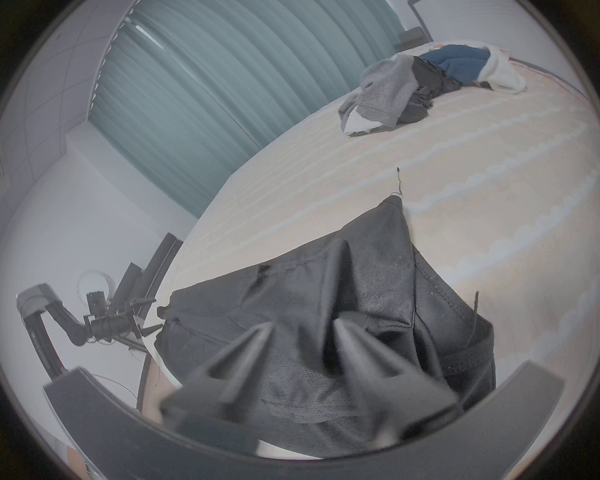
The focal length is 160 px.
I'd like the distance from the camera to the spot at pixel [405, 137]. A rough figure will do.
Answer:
21 centimetres
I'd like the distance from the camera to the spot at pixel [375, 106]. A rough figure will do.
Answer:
22 centimetres
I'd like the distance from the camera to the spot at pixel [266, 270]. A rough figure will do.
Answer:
22 centimetres
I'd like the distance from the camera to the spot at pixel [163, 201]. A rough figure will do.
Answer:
188 centimetres
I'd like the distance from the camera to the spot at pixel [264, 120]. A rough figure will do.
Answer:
121 centimetres
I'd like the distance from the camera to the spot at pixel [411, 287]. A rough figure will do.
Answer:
10 centimetres
